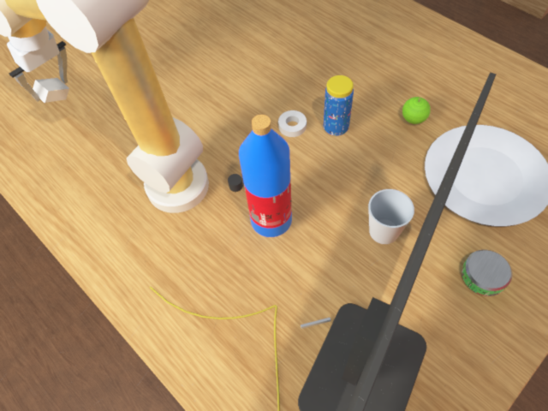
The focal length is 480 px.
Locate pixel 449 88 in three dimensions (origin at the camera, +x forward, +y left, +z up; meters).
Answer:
(1.198, -0.434, 0.290)

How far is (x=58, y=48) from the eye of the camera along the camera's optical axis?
3.215 feet

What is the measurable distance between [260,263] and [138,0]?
20.76 inches

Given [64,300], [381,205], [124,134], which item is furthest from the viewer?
[64,300]

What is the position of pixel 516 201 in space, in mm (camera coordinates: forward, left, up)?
(1016, -510, 8)

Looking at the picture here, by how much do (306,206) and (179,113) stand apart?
1.354ft

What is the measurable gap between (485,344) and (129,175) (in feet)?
2.673

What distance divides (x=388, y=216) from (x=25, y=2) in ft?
2.449

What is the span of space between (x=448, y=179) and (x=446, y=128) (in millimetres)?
671

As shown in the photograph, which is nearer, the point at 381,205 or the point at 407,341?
the point at 407,341

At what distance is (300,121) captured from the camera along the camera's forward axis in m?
1.142

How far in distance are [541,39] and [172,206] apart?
2327 millimetres

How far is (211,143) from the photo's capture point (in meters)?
1.144

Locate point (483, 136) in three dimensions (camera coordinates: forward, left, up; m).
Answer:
(1.102, -0.477, 0.157)

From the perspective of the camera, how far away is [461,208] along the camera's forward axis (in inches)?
39.61

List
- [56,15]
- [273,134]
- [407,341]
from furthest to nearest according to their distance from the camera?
1. [407,341]
2. [273,134]
3. [56,15]

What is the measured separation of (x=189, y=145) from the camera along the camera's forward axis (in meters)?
0.958

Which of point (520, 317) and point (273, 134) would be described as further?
point (520, 317)

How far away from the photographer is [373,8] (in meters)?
1.369

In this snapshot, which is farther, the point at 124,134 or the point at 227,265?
the point at 124,134

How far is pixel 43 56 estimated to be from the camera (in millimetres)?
941

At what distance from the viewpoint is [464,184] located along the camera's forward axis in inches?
41.20

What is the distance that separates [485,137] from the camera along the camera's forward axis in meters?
1.101
